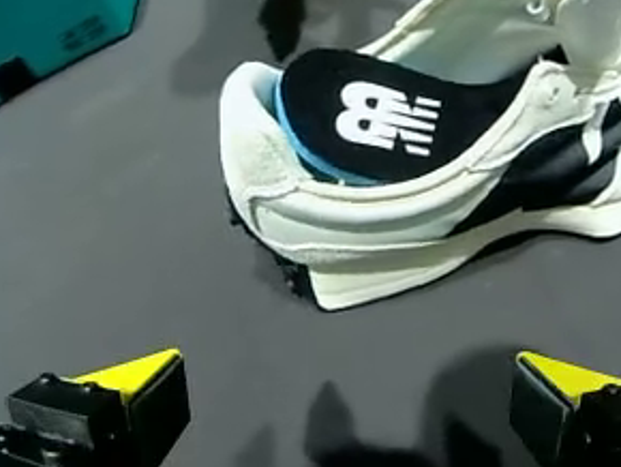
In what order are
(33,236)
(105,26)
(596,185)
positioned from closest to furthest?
1. (596,185)
2. (33,236)
3. (105,26)

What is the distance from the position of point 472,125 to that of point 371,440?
6.08 inches

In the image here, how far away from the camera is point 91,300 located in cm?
27.9

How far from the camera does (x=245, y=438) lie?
21.9 cm

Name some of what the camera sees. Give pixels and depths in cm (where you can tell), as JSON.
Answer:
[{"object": "white logo", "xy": [369, 112], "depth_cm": 16.6}, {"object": "sneaker", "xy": [470, 148]}]

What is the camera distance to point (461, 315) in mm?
214

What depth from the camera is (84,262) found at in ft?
0.965

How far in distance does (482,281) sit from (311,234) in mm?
98

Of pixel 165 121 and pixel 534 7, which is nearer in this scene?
pixel 534 7

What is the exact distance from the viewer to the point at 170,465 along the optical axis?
0.222m

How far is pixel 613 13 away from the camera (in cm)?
10.4

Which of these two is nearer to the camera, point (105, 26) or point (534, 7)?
point (534, 7)

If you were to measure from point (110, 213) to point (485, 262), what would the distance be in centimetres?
25.0

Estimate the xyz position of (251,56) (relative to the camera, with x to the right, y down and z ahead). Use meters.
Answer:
(-0.048, -0.134, 0.329)

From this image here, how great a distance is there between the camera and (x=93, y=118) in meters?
0.355

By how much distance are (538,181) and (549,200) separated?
26 millimetres

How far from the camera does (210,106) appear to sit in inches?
12.52

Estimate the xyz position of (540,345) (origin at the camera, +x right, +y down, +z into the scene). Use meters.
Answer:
(0.110, 0.057, 0.196)
